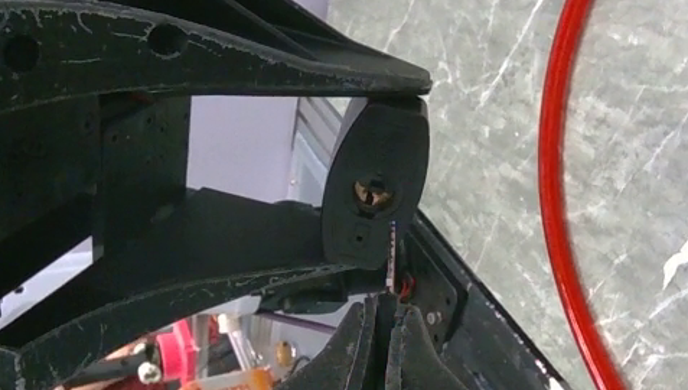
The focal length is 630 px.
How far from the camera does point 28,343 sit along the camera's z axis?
0.163 metres

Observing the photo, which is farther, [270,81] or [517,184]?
[517,184]

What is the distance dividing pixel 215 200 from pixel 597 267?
0.240 m

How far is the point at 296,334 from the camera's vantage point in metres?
0.872

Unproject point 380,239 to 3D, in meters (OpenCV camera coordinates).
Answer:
(0.012, 0.014, 0.202)

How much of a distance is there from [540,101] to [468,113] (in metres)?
0.082

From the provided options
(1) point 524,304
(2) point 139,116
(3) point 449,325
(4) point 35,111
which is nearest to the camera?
(4) point 35,111

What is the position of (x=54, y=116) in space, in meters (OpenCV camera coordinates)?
(-0.072, -0.019, 0.166)

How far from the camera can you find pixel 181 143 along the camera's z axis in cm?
22.7

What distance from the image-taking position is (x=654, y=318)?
1.067 ft

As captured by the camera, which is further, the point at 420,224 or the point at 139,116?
the point at 420,224

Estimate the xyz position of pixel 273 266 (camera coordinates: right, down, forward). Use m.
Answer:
(-0.022, 0.023, 0.204)

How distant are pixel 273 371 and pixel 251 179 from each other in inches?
12.68

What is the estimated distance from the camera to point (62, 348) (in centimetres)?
17.2

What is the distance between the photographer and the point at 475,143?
47.0cm

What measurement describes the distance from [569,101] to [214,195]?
241 mm

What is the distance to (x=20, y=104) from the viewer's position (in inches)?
5.33

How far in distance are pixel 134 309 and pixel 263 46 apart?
0.083 m

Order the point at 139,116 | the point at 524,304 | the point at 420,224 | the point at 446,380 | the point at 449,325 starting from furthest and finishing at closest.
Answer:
the point at 420,224
the point at 449,325
the point at 524,304
the point at 139,116
the point at 446,380

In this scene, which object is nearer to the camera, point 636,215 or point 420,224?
point 636,215

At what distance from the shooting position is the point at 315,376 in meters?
0.095

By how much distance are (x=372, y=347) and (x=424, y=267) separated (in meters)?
0.428

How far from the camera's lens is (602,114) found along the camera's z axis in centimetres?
35.4
